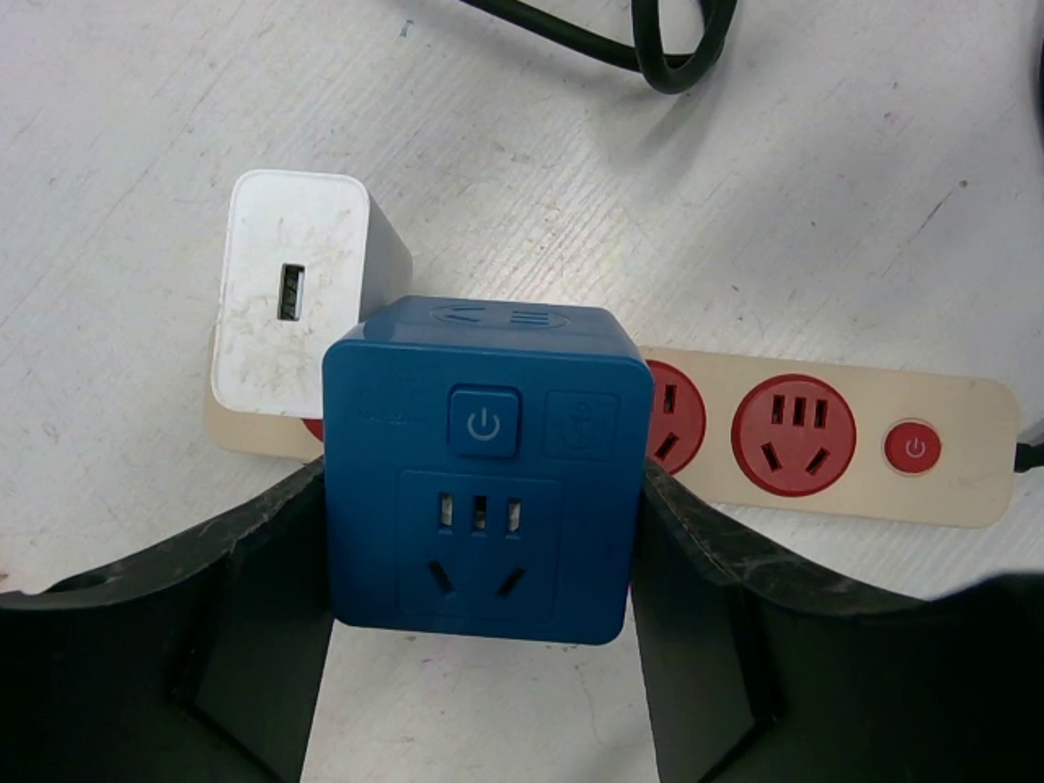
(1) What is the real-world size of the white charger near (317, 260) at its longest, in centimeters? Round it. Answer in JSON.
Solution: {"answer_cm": 5}
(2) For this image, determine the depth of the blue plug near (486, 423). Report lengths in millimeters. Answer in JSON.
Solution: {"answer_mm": 112}
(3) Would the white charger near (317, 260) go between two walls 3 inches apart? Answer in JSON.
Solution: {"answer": true}
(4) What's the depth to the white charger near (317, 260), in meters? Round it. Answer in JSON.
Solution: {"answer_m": 0.14}
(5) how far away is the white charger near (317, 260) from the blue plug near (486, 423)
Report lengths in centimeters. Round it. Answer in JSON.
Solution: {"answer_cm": 6}
